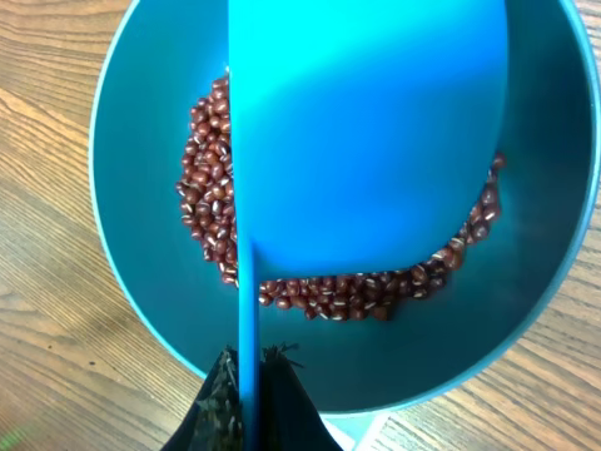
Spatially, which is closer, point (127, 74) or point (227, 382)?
point (227, 382)

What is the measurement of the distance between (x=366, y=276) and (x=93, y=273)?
22.5cm

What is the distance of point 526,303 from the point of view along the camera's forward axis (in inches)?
4.65

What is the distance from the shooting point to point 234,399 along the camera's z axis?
0.221ft

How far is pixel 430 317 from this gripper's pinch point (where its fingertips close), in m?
0.083

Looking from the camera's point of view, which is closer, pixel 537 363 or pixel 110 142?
pixel 110 142

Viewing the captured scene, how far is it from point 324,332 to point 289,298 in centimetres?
2.2

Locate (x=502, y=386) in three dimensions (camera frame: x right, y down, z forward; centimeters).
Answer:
(10.0, 8.0, 21.0)

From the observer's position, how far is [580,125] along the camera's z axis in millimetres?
109

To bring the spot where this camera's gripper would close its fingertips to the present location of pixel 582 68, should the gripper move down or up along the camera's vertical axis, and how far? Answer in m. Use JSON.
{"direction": "up", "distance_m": 0.072}

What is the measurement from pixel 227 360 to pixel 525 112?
117 millimetres

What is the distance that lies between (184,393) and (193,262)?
0.460ft

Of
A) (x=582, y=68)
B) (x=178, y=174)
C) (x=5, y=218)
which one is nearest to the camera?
(x=582, y=68)

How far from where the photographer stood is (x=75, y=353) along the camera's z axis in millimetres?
312

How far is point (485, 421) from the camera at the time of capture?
0.214 meters

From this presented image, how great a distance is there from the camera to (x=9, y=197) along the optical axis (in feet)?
1.062

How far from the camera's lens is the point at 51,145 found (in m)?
0.302

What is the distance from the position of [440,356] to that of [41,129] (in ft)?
1.065

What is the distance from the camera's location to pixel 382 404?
0.414 ft

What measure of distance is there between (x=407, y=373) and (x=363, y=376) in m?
0.016

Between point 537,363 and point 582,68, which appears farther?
point 537,363

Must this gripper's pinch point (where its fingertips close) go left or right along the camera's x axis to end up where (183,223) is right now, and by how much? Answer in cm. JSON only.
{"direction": "left", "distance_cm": 4.7}

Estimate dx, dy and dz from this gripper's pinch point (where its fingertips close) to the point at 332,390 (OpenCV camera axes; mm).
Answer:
(20, 21, 45)

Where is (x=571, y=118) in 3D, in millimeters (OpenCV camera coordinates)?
(70, -28, 112)

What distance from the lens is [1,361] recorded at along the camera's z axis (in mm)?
346

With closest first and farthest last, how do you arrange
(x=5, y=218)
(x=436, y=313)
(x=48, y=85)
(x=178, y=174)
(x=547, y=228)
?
1. (x=547, y=228)
2. (x=436, y=313)
3. (x=178, y=174)
4. (x=48, y=85)
5. (x=5, y=218)

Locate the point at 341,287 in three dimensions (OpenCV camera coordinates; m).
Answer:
(0.017, 0.026, 0.174)
